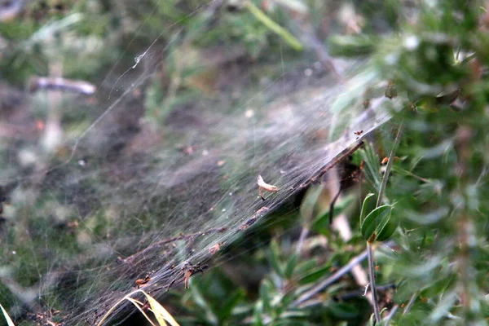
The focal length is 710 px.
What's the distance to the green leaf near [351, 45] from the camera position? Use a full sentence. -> Along the camera's viewing axis, the green leaf near [351, 45] is 441 mm out.
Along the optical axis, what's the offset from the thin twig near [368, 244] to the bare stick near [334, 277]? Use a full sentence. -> Relative to the thin twig near [368, 244], the bare stick near [334, 277] is further back by 105 mm.
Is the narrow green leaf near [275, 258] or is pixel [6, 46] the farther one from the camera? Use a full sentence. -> Of the narrow green leaf near [275, 258] and pixel [6, 46], the one sitting further away is pixel [6, 46].
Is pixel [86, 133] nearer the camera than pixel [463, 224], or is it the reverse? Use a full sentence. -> Comparing pixel [86, 133] and pixel [463, 224], the smaller distance from the camera belongs to pixel [463, 224].
